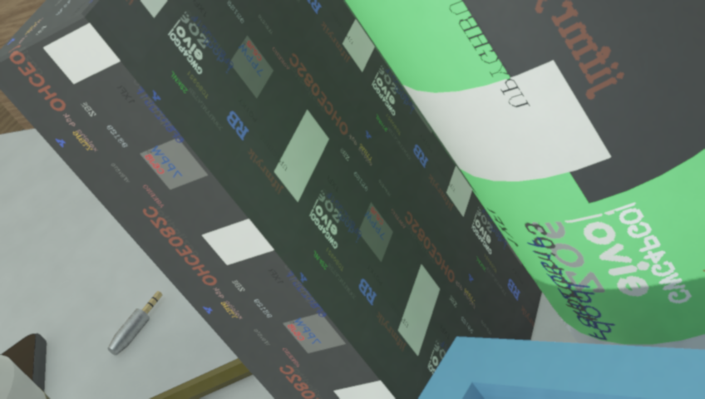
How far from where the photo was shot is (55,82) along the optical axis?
25.5 cm

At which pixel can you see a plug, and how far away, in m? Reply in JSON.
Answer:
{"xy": [132, 326], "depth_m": 0.531}

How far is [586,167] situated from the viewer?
24.3cm

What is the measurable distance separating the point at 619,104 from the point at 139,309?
34.9 centimetres

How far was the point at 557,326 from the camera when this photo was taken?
36.3 cm

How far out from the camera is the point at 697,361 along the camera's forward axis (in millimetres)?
210

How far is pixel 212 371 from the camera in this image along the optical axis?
45.1 centimetres

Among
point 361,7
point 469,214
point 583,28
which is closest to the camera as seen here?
point 583,28

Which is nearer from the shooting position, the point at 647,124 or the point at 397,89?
the point at 647,124

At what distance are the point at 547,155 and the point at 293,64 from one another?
83 millimetres

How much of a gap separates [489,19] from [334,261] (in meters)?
0.088

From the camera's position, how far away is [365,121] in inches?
12.55

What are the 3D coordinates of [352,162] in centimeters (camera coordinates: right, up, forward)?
(0.0, 1.0, 30.8)

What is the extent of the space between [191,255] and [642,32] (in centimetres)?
12.2

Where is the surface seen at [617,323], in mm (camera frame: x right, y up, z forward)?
(64, -30, 273)

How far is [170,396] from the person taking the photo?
1.497 ft

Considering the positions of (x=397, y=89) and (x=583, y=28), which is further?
(x=397, y=89)

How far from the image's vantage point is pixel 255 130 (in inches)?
10.90
